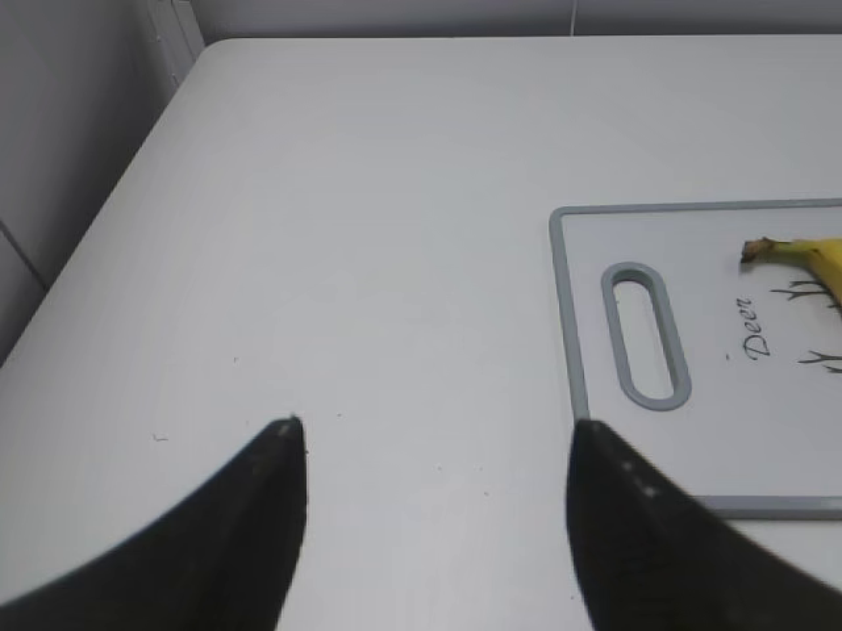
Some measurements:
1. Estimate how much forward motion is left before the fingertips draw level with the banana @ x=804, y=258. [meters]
0.302
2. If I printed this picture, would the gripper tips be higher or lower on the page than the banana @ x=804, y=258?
Lower.
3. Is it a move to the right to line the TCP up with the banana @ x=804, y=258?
Yep.
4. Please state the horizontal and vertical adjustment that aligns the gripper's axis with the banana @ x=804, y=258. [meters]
0.240 to the right, 0.052 down
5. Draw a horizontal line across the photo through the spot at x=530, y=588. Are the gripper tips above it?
Yep.
